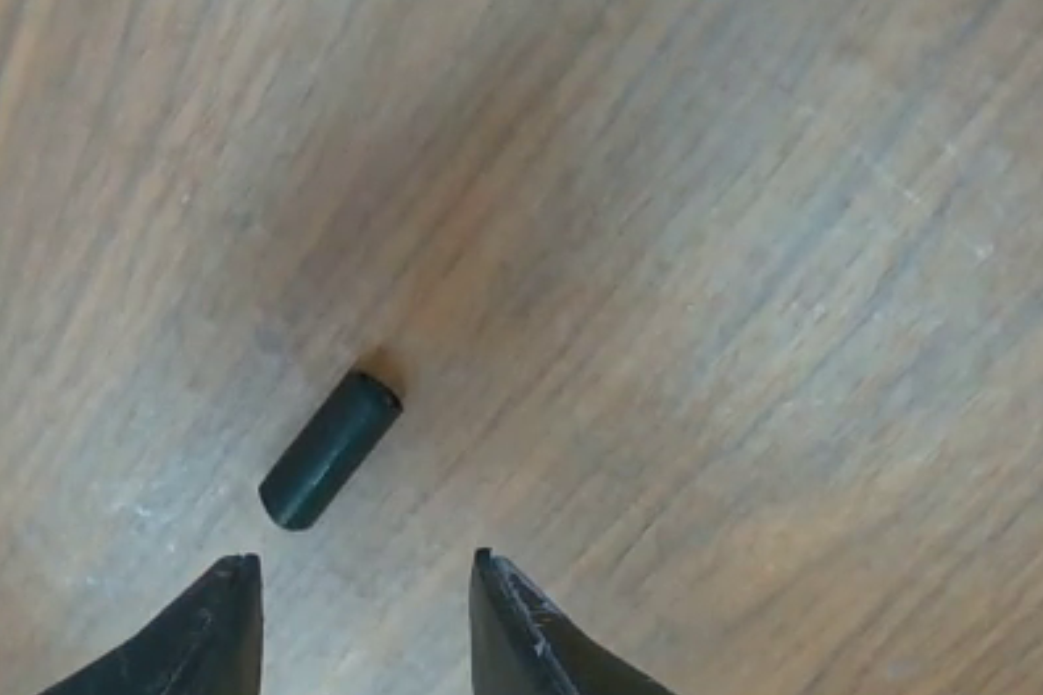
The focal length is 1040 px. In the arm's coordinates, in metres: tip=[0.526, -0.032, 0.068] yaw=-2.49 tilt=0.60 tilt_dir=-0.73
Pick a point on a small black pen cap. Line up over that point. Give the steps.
Small black pen cap: pixel (330, 448)
Where the gripper would land: (397, 476)
Gap right in the picture ≈ -0.011 m
Gap up in the picture ≈ 0.008 m
Picture right, in the arm's axes = (cos(yaw), sin(yaw)) = (cos(-2.49), sin(-2.49)) = (-0.795, -0.606)
Picture up, in the arm's axes = (-sin(yaw), cos(yaw)) = (0.606, -0.795)
Move = gap right × picture right + gap up × picture up = -0.011 × (-0.795, -0.606) + 0.008 × (0.606, -0.795) = (0.014, 0.000) m
Goal = tip + move = (0.526, -0.032) + (0.014, 0.000) = (0.540, -0.032) m
Length of the move = √(0.014² + 0.000²) = 0.014 m
Already lined up (within 0.02 m)? 0.014 < 0.02, so yes
